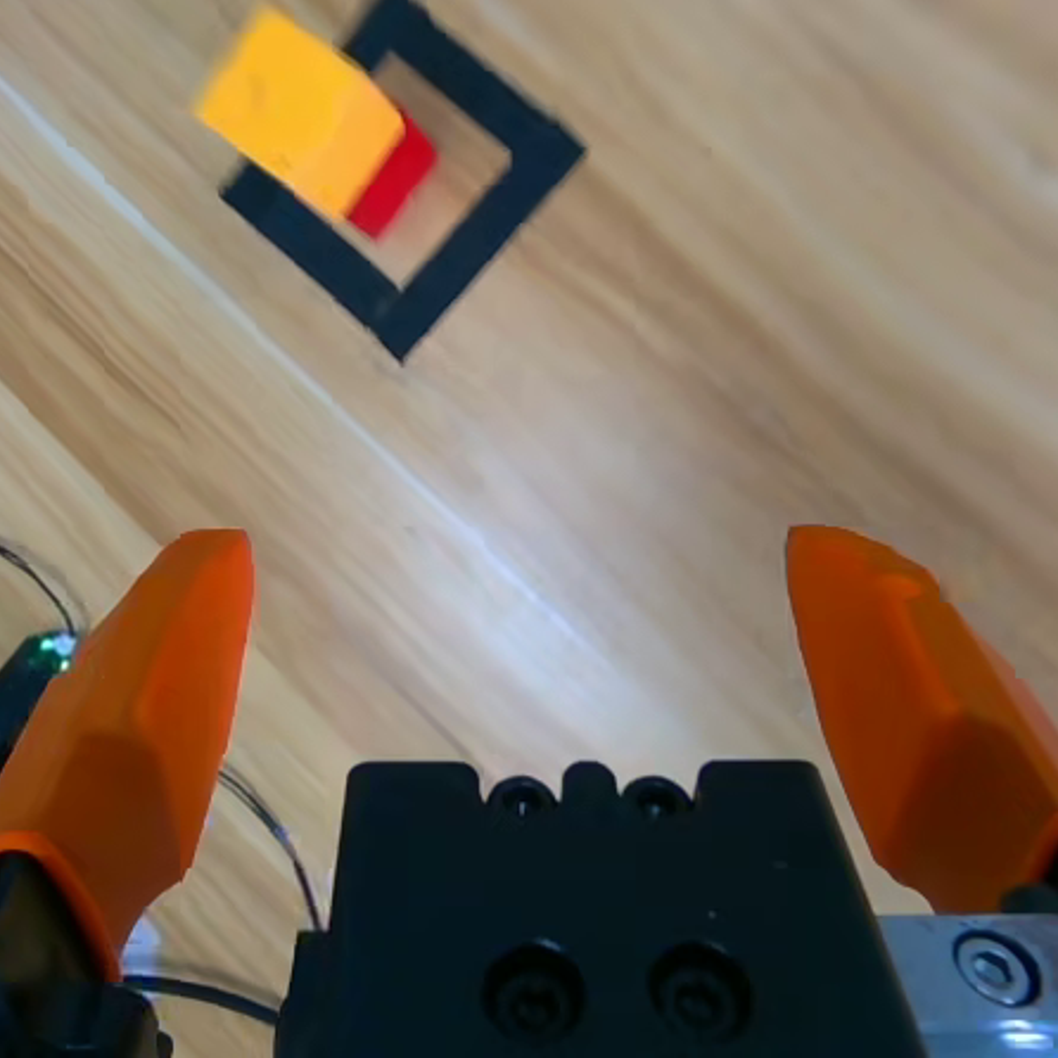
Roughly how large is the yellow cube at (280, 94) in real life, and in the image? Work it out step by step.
Physical span ~ 5.6 cm
Edge pixels: (228, 54), (379, 170)
Span in the image = sqrt((379 - 228)**2 + (170 - 54)**2) = 190 px
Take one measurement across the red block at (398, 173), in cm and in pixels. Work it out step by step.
Physical span ~ 3.9 cm
Edge pixels: (366, 233), (421, 133)
Span in the image = sqrt((421 - 366)**2 + (233 - 133)**2) = 114 px
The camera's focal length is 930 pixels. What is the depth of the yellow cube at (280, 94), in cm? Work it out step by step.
Distance = focal length * physical span / span in the image = 930 * 5.6 / 190 = 27.4 cm
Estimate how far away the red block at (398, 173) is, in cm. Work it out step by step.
Distance = focal length * physical span / span in the image = 930 * 3.9 / 114 = 31.8 cm
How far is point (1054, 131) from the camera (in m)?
0.300
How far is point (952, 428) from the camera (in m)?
0.308
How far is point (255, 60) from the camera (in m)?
0.275
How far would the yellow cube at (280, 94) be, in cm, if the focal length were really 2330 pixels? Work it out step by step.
Distance = focal length * physical span / span in the image = 2330 * 5.6 / 190 = 68.7 cm
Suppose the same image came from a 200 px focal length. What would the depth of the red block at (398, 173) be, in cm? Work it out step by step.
Distance = focal length * physical span / span in the image = 200 * 3.9 / 114 = 6.8 cm
